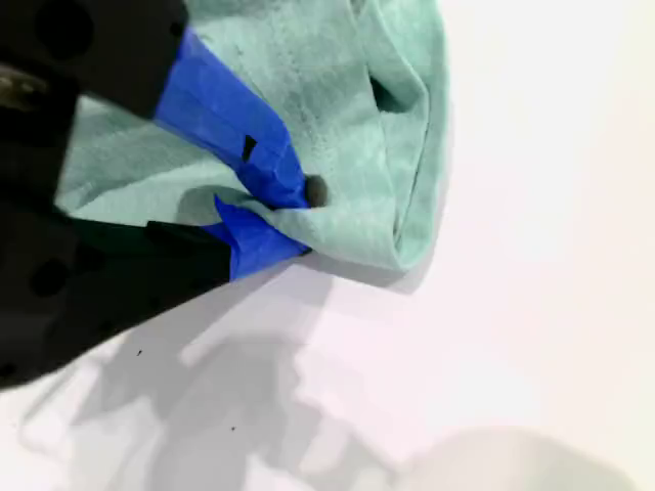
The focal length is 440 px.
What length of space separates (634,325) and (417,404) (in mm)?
59

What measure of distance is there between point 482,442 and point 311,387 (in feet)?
0.169

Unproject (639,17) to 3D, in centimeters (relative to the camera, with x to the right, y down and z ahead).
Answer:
(8.6, -7.2, 13.6)

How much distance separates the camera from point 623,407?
0.347 ft

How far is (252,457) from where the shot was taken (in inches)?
5.40

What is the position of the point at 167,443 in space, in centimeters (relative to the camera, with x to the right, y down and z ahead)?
(-6.1, 7.6, 15.0)

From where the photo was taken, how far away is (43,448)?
17.0 cm

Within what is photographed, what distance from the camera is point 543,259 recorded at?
0.123 m

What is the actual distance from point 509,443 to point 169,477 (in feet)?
0.352

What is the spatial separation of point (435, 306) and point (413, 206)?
33 mm

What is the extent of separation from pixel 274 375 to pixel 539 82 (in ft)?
0.436

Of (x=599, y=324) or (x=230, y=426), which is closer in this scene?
(x=599, y=324)

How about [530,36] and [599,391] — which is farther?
[530,36]

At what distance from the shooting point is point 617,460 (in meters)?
0.103

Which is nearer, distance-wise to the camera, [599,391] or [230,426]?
[599,391]

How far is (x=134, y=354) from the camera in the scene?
0.167 m

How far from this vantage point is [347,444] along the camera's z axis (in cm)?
12.7

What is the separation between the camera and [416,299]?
13.3 cm

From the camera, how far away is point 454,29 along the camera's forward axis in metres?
0.160

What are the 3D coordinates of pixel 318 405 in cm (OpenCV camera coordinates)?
(-1.0, 5.6, 13.4)
